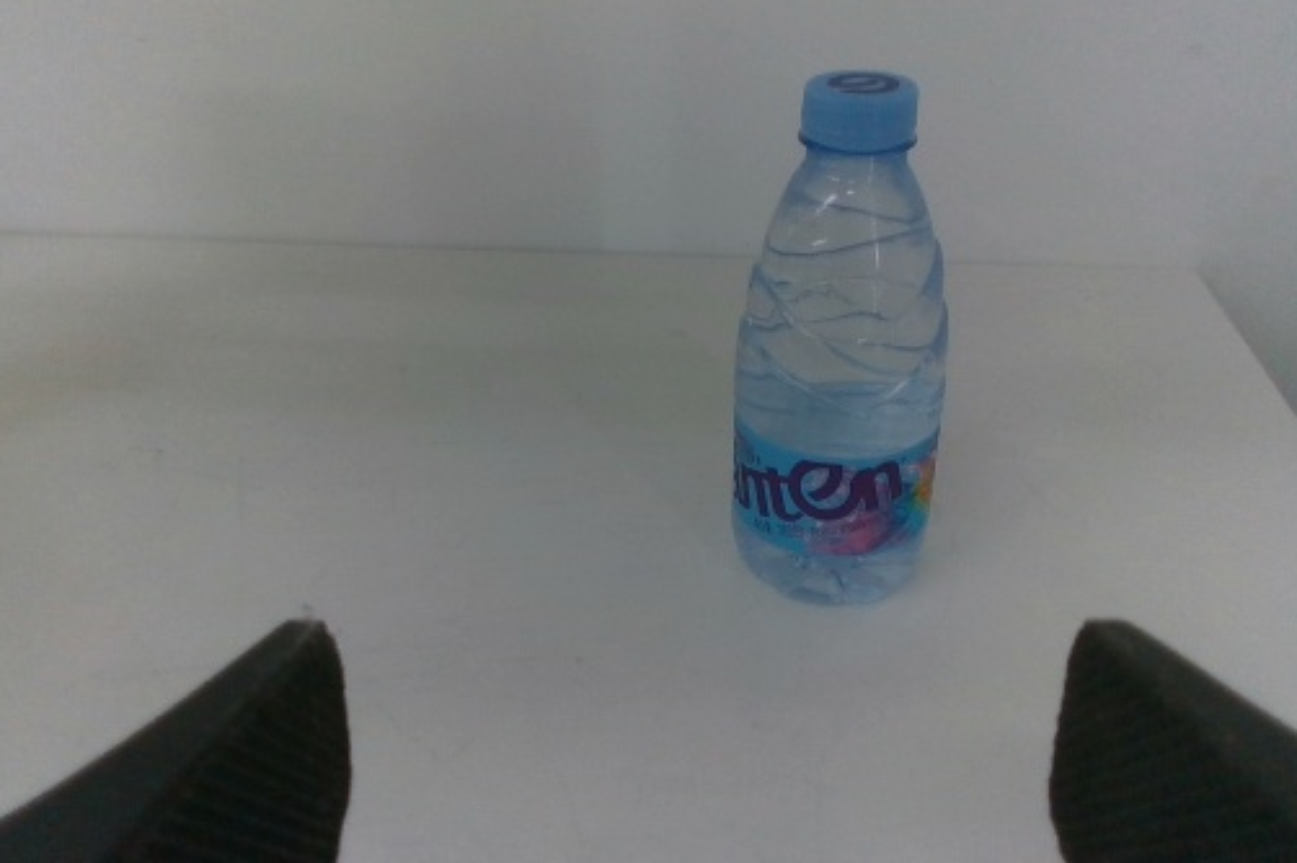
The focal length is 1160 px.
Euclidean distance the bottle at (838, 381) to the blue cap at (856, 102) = 0.080 m
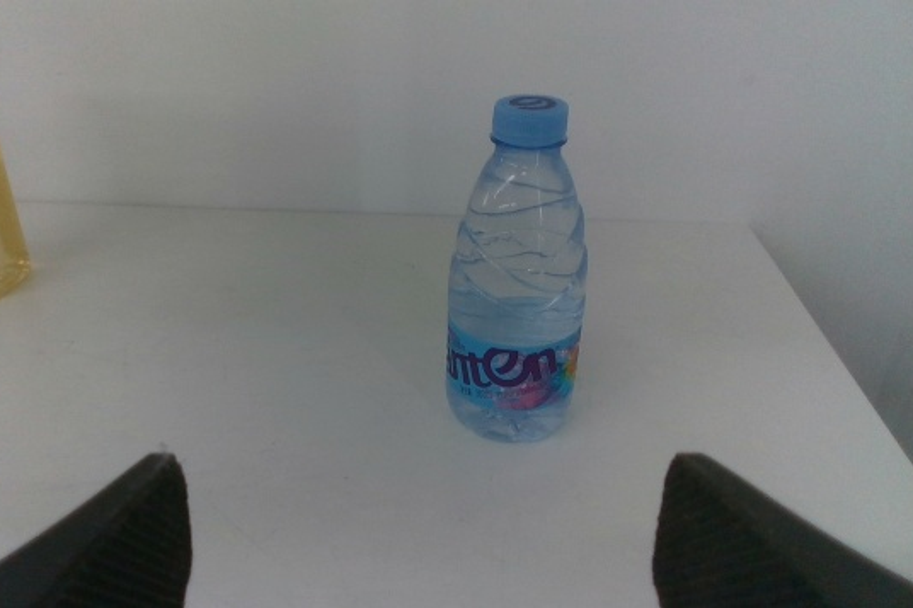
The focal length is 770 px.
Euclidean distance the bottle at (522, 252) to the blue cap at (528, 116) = 0.059 m
